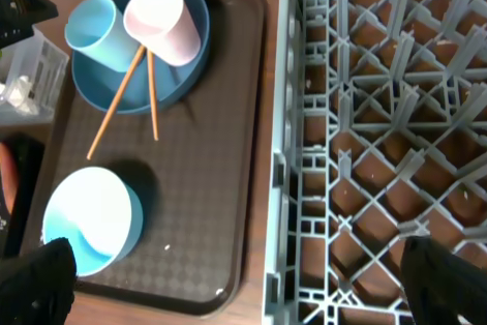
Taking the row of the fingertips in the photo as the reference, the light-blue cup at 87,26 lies above it.
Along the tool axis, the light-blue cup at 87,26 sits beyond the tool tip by 0.386m.
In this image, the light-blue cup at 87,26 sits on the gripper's left.
